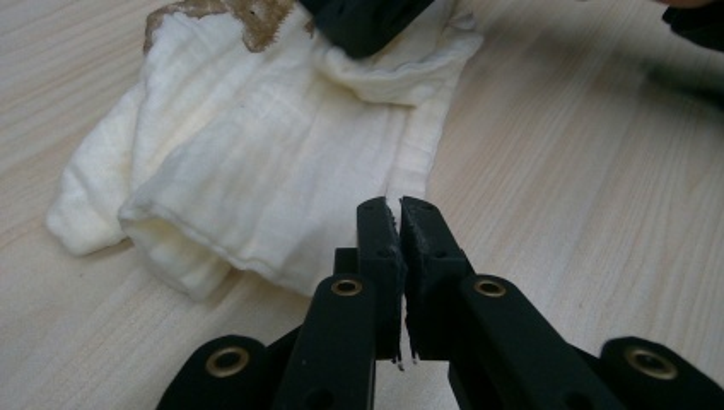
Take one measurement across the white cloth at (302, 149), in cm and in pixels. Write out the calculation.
True span: about 13.8 cm
Opposite edges: (71, 162), (436, 143)
Span in pixels = sqrt((436 - 71)^2 + (162 - 143)^2) = 365 px
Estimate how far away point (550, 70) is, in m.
0.208
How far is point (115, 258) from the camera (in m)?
0.125
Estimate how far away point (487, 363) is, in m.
0.058
